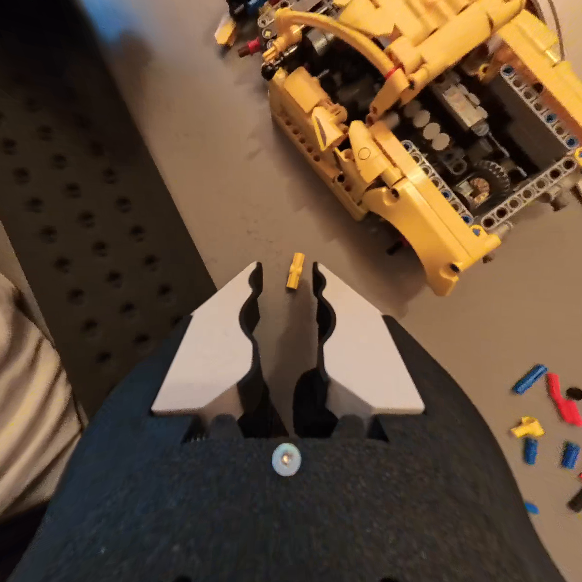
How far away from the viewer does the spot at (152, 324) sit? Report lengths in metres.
Roughly 0.151 metres from the viewpoint.
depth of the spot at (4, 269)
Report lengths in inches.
I'd say 7.1 inches.
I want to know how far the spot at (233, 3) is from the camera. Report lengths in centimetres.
The spot at (233, 3) sits about 16.3 centimetres away.
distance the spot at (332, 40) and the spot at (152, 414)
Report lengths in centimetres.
I'd say 19.4 centimetres.
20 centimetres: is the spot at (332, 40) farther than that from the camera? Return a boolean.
False
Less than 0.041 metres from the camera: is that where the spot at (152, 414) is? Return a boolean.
False
